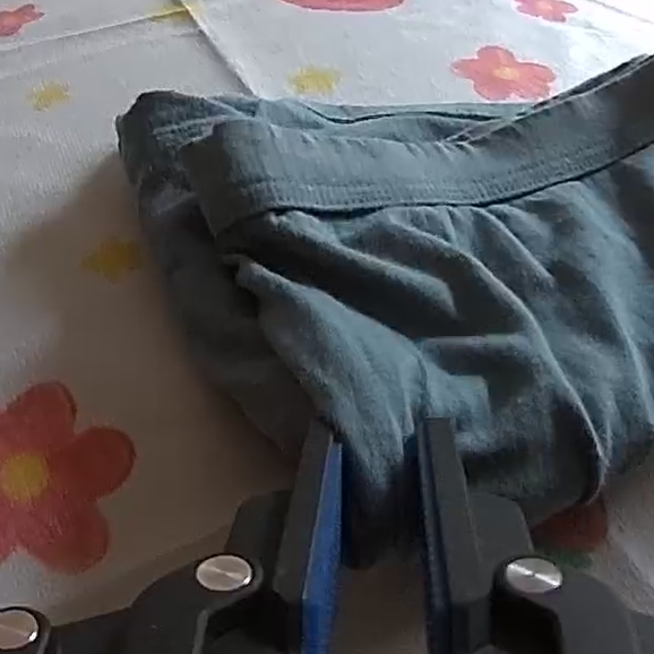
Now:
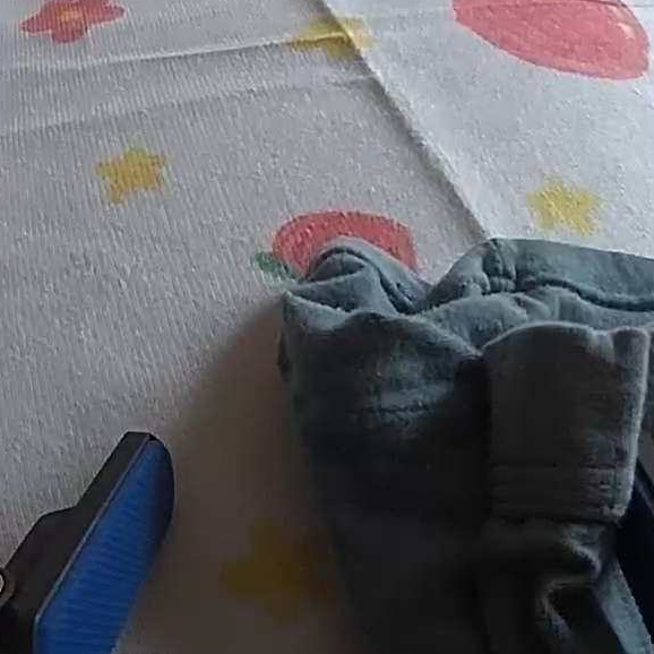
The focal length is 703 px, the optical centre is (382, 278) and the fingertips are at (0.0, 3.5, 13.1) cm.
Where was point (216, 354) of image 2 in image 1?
[93, 170]
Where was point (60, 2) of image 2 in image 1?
[2, 14]
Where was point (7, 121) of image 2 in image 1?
out of view
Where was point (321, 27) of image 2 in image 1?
[171, 6]
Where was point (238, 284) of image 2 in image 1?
[108, 138]
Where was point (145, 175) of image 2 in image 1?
[57, 95]
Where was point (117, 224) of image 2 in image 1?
[39, 120]
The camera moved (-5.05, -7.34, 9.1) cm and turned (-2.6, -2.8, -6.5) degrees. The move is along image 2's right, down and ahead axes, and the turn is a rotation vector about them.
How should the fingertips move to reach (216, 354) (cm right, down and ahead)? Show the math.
In image 1: (93, 170)
Lens distortion: too large to triangulate
Estimated depth ≈ 13.6 cm
Right of the camera = (x - centre x) · depth / focal length = (216 - 382) · 13.6 / 703 = -3.2 cm
Down from the camera = (y - centre y) · depth / focal length = (354 - 278) · 13.6 / 703 = 1.5 cm
From the fingertips = (right, down, depth) - fingertips = (-3.2, 1.5, 13.6) - (0.0, 3.5, 13.1) = (-3.2, -2.0, 0.5) cm
If I closed now, would that point be between the fingertips? maybe
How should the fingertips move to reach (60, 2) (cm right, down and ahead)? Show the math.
In image 1: (2, 14)
Lens distortion: too large to triangulate
Estimated depth ≈ 21.2 cm
Right of the camera ≈ -11.2 cm
Down from the camera ≈ -9.6 cm
From the fingertips = (right, down, depth) - fingertips = (-11.2, -9.6, 21.2) - (0.0, 3.5, 13.1) = (-11.2, -13.1, 8.1) cm
If I closed now, would that point be between the fingertips? no
